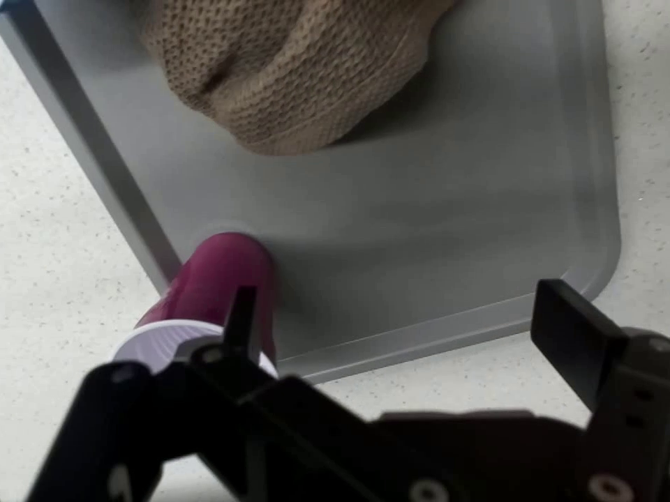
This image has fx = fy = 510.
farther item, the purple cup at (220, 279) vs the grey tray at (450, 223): the grey tray
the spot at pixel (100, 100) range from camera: 0.30 m
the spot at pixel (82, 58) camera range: 0.29 m
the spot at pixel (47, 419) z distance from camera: 0.44 m
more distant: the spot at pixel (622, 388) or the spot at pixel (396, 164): the spot at pixel (396, 164)
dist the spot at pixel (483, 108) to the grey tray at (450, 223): 0.08 m
